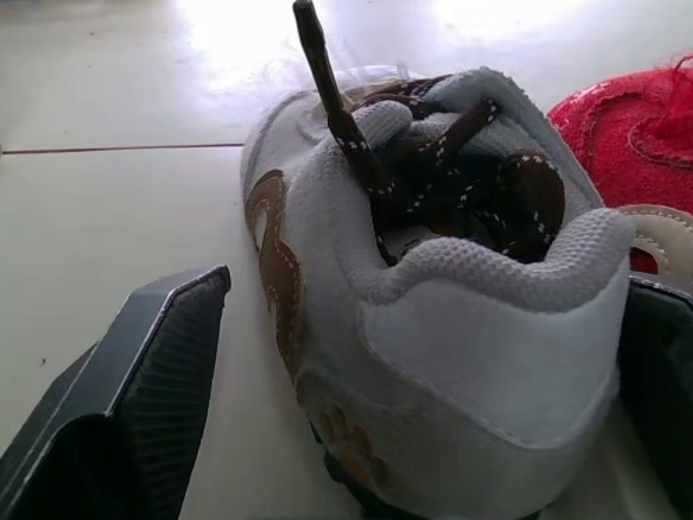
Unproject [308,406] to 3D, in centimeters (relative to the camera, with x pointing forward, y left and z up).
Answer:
(8.1, 0.6, -2.2)

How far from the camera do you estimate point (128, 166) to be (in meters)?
0.201

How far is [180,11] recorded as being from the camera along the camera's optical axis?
0.347 metres

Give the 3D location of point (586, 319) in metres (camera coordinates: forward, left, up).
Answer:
(0.065, -0.029, -0.007)

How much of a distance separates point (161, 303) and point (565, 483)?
2.43 inches

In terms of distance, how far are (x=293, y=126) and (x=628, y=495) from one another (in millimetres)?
100

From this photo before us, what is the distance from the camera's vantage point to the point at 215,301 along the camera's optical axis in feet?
0.305

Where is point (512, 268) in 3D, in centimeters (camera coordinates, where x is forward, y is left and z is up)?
(6.4, -1.9, -0.1)

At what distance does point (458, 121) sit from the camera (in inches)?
3.47

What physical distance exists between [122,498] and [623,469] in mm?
78

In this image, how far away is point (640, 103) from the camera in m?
0.124

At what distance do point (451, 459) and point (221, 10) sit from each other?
34.0 cm

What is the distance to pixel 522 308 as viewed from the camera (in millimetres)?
63

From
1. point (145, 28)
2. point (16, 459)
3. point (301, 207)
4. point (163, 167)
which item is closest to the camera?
point (16, 459)

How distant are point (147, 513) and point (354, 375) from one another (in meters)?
0.030

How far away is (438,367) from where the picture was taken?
6.6cm

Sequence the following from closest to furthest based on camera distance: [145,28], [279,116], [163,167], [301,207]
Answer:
[301,207] < [279,116] < [163,167] < [145,28]

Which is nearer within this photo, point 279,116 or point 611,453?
point 611,453

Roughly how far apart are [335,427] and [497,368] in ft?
0.085

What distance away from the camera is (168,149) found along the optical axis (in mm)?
209

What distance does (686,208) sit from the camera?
0.340ft

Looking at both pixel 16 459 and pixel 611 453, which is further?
pixel 611 453

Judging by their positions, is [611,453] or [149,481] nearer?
[149,481]
